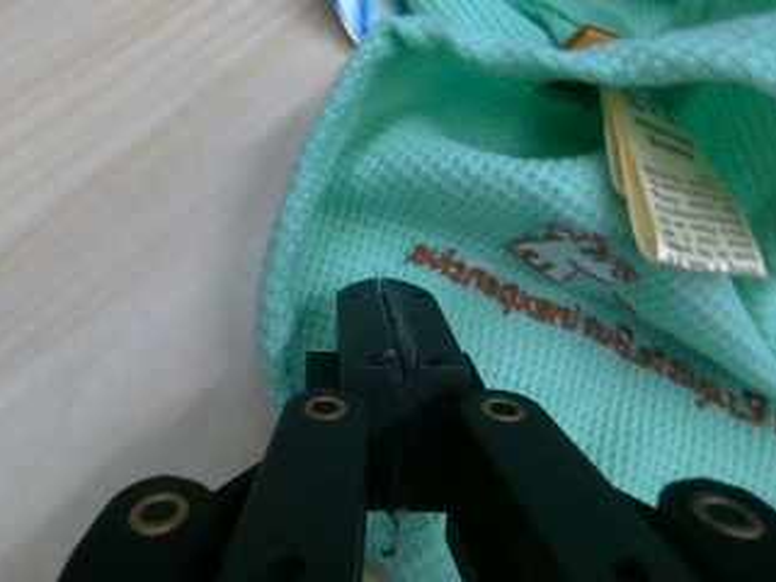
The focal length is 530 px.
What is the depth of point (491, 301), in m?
0.102
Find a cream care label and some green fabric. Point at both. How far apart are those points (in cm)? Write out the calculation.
Cream care label: at (680, 183), depth: about 9.4 cm
Green fabric: at (571, 183), depth: about 9.9 cm
Gap across the image: about 1.8 cm
Depth gap = 9.9 - 9.4 = 0.5 cm
Total distance = sqrt(gap across the image^2 + depth gap^2) = sqrt(1.8^2 + 0.5^2) = 1.9 cm
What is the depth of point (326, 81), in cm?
13.7
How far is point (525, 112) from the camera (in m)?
0.110
